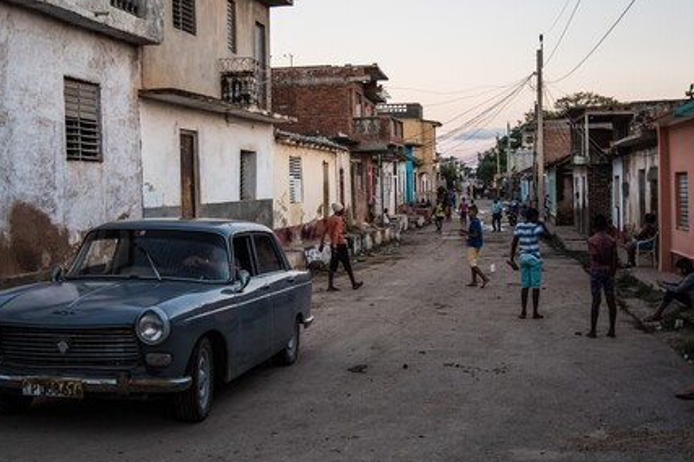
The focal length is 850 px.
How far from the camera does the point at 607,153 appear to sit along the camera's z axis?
98.4ft

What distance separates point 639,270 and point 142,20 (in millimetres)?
12179

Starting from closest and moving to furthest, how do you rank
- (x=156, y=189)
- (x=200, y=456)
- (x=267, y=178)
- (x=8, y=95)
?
(x=200, y=456) → (x=8, y=95) → (x=156, y=189) → (x=267, y=178)

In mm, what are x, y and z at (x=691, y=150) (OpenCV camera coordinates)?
(7136, -1666, 17330)

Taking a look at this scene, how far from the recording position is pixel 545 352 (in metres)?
10.2

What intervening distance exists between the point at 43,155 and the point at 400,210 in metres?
42.1

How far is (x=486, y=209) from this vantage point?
74.0 m

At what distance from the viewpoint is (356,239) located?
2838cm

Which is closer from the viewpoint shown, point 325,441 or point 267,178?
point 325,441

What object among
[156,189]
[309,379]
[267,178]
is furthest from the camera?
[267,178]

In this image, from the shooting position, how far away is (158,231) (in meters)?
8.14

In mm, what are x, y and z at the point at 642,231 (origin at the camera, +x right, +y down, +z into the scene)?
(7184, 21, 20394)

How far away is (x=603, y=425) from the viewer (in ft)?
22.2

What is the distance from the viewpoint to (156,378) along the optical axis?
6.51 m

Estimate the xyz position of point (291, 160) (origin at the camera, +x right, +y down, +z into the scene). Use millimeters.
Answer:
(-1709, -2196, 26564)

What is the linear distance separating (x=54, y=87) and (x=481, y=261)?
1460cm

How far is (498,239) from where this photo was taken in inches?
1378

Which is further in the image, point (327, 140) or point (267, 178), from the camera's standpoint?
point (327, 140)

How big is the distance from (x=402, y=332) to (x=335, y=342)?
1.12 meters

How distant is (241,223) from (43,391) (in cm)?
295

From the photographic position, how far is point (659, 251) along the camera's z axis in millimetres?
19811

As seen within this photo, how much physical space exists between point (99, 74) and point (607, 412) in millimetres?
10932

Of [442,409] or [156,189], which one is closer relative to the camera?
[442,409]
